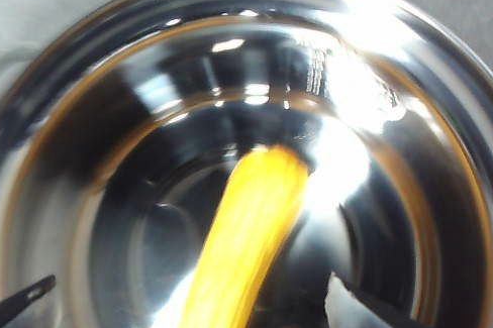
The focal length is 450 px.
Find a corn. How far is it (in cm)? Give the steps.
Pixel: (259, 208)
Opposite edges: (197, 265), (258, 288)
Size in the image = √((258 − 197)² + (288 − 265)²) = 65 px
Actual size ≈ 3.4 cm
Depth = focal length × actual size ÷ size in the image = 450 × 3.4 ÷ 65 = 23.5 cm
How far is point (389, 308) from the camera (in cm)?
11.1
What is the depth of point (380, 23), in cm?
18.7
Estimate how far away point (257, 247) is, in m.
0.232
